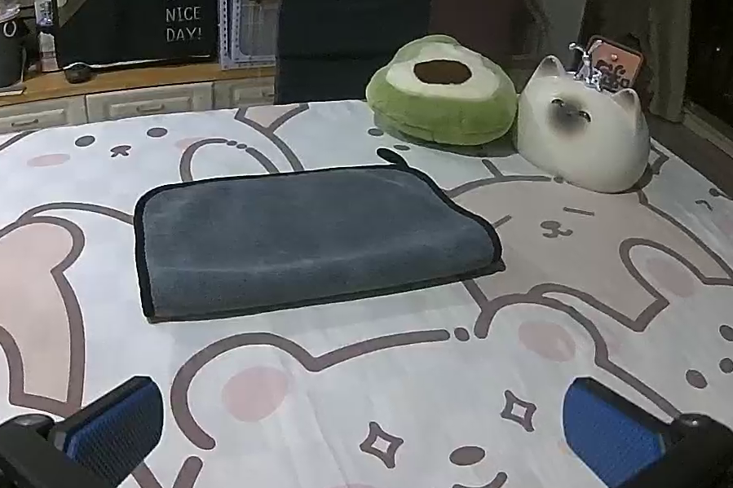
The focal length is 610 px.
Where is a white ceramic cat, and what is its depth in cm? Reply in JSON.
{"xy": [579, 134], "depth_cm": 64.2}
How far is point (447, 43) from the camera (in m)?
0.752
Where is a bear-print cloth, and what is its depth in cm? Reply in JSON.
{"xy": [398, 420], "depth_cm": 39.0}
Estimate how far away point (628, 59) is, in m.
0.651
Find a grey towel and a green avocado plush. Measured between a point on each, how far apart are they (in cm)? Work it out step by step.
Grey towel: at (231, 244), depth: about 50.3 cm
Green avocado plush: at (439, 93), depth: about 66.2 cm
Offset across the image: about 25.7 cm
Depth offset = 66.2 - 50.3 = 15.9 cm
Total distance = sqrt(offset across the image^2 + depth offset^2) = sqrt(25.7^2 + 15.9^2) = 30.2 cm
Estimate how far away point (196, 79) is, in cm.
214.1
